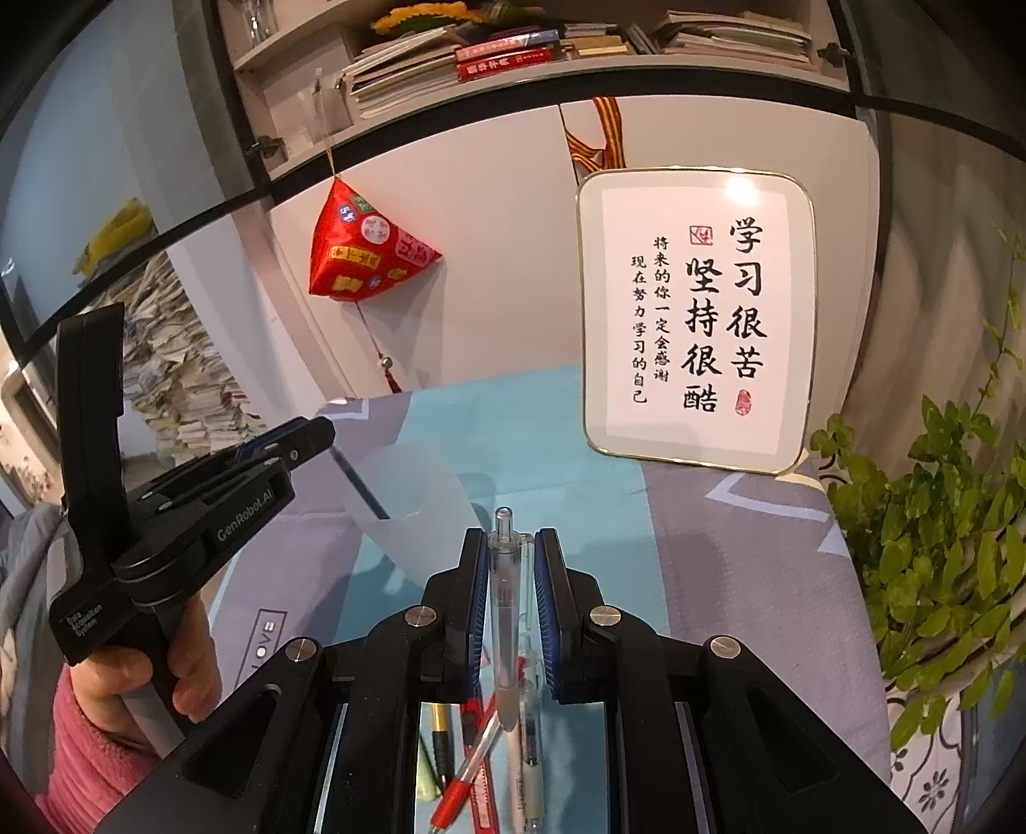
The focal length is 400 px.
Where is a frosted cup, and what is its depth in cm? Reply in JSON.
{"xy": [418, 545], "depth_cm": 23.9}
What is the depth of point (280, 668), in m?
0.057
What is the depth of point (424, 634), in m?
0.072
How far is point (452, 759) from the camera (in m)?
0.182
